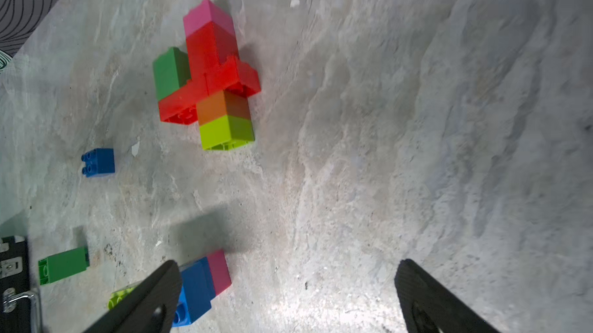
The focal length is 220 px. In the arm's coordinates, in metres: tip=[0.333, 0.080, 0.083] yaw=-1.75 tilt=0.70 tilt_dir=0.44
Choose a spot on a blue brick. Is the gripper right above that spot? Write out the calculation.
Blue brick: at (98, 159)
Going straight down, the gripper lands at: (332, 228)
Gap right in the picture ≈ -0.300 m
Gap up in the picture ≈ 0.051 m
Picture right, in the arm's axes = (cos(yaw), sin(yaw)) = (cos(-1.75), sin(-1.75)) = (-0.178, -0.984)
Picture up, in the arm's axes = (-sin(yaw), cos(yaw)) = (0.984, -0.178)
Move = gap right · picture right + gap up · picture up = -0.300 · (-0.178, -0.984) + 0.051 · (0.984, -0.178) = (0.104, 0.286) m
Target = tip + move = (0.333, 0.080) + (0.104, 0.286) = (0.437, 0.366) m
Distance to move = √(0.104² + 0.286²) = 0.304 m
Lined up (within 0.02 m)? 0.304 ≥ 0.02, so no
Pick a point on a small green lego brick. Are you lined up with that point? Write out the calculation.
Small green lego brick: at (170, 67)
Going straight down, the gripper lands at: (332, 228)
Gap right in the picture ≈ -0.147 m
Gap up in the picture ≈ 0.132 m
Picture right, in the arm's axes = (cos(yaw), sin(yaw)) = (cos(-1.75), sin(-1.75)) = (-0.178, -0.984)
Picture up, in the arm's axes = (-sin(yaw), cos(yaw)) = (0.984, -0.178)
Move = gap right · picture right + gap up · picture up = -0.147 · (-0.178, -0.984) + 0.132 · (0.984, -0.178) = (0.156, 0.121) m
Target = tip + move = (0.333, 0.080) + (0.156, 0.121) = (0.489, 0.201) m
Distance to move = √(0.156² + 0.121²) = 0.197 m
Lined up (within 0.02 m)? 0.197 ≥ 0.02, so no
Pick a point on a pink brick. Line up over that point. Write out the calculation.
Pink brick: at (206, 13)
Going straight down, the gripper lands at: (332, 228)
Gap right in the picture ≈ -0.102 m
Gap up in the picture ≈ 0.169 m
Picture right, in the arm's axes = (cos(yaw), sin(yaw)) = (cos(-1.75), sin(-1.75)) = (-0.178, -0.984)
Picture up, in the arm's axes = (-sin(yaw), cos(yaw)) = (0.984, -0.178)
Move = gap right · picture right + gap up · picture up = -0.102 · (-0.178, -0.984) + 0.169 · (0.984, -0.178) = (0.184, 0.070) m
Target = tip + move = (0.333, 0.080) + (0.184, 0.070) = (0.517, 0.150) m
Distance to move = √(0.184² + 0.070²) = 0.197 m
Lined up before moving (within 0.02 m)? 0.197 ≥ 0.02, so no
